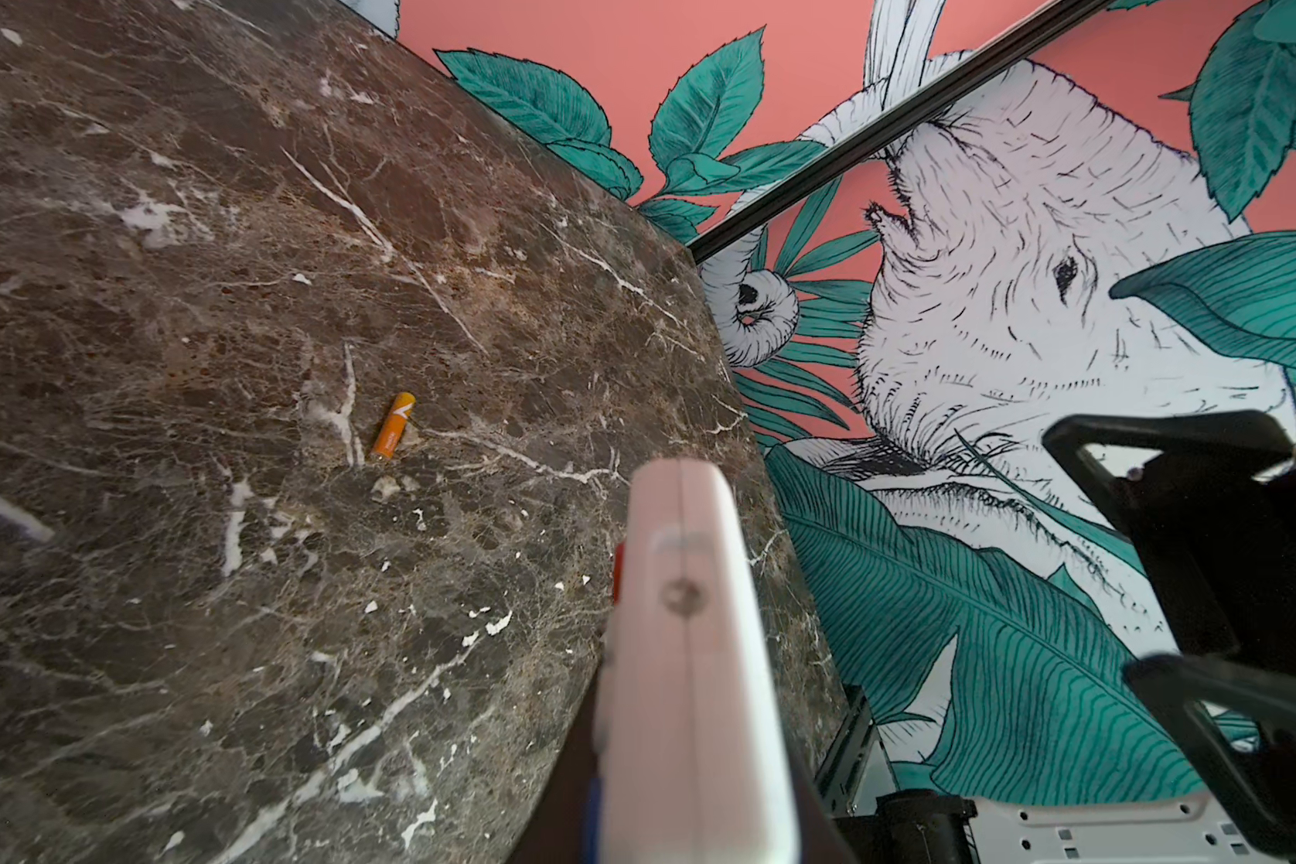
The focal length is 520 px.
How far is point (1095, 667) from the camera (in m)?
0.654
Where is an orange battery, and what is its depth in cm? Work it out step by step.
Position in the image: (391, 431)
Opposite edges: (381, 455), (408, 393)
Size in the image = sqrt((408 - 381)^2 + (455 - 393)^2) = 68 px
Physical size: about 3.9 cm
Depth = focal length * physical size / size in the image = 520 * 3.9 / 68 = 29.8 cm
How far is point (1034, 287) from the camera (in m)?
0.725
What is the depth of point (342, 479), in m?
0.275
